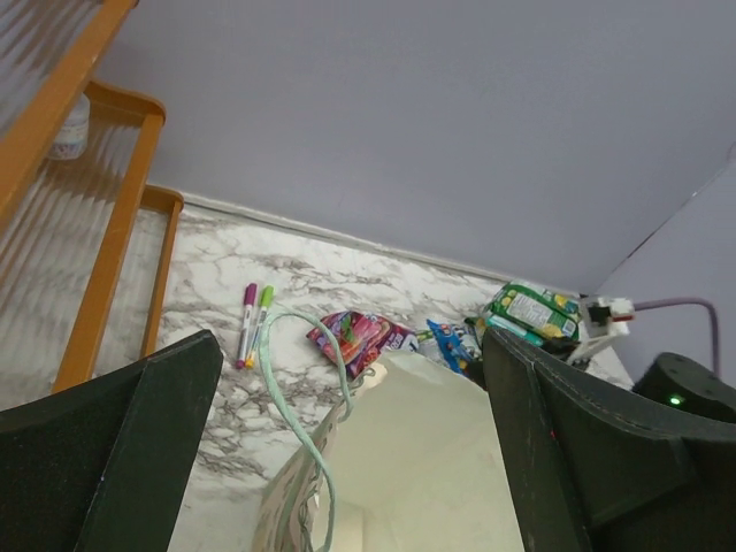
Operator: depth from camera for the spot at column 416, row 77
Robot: 25.6 in from the camera.
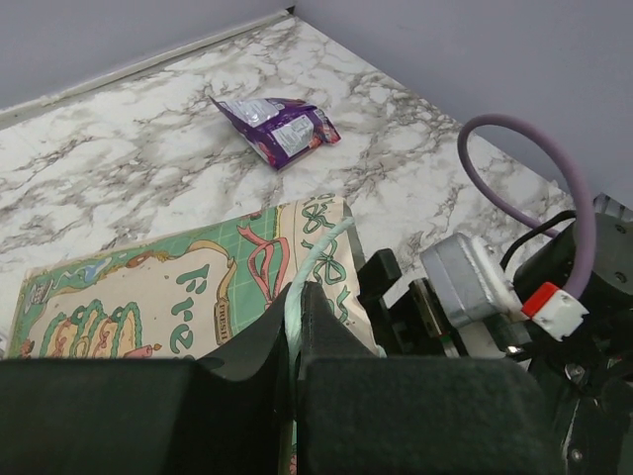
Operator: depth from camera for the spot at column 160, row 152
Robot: 21.1 in from the camera.
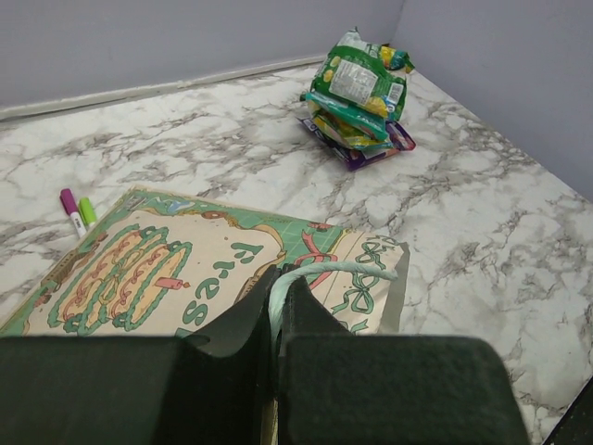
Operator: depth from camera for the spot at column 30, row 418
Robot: 1.2 in from the camera.
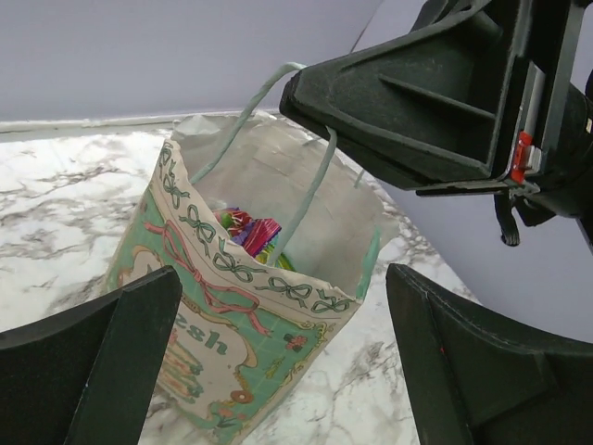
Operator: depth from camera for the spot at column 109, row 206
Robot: 19.2 in from the camera.
